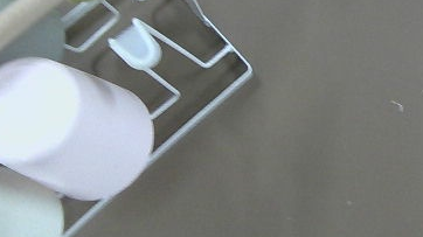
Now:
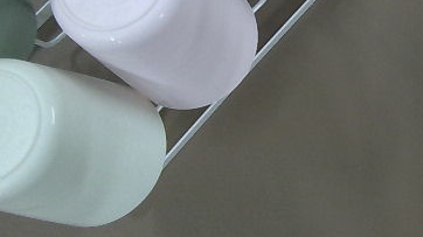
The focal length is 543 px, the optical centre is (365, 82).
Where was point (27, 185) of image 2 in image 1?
out of view
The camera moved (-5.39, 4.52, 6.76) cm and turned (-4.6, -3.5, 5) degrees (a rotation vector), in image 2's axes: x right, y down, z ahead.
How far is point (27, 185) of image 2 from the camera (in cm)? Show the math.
Match in image 1: out of view, so can't triangulate
Depth by eye ≈ 20.4 cm
